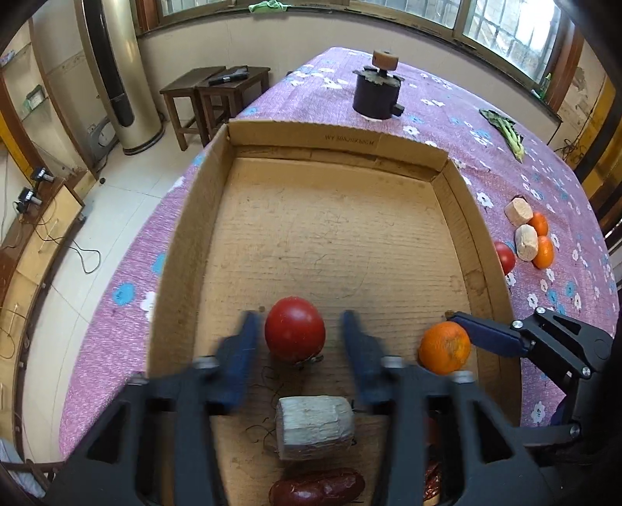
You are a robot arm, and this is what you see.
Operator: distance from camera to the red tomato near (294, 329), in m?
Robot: 0.101 meters
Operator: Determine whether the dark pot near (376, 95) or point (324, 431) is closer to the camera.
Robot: point (324, 431)
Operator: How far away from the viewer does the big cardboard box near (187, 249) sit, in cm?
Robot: 12.4 centimeters
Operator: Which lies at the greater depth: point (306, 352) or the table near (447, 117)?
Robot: the table near (447, 117)
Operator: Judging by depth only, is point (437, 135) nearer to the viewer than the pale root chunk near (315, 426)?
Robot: no
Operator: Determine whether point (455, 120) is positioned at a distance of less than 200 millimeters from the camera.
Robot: no
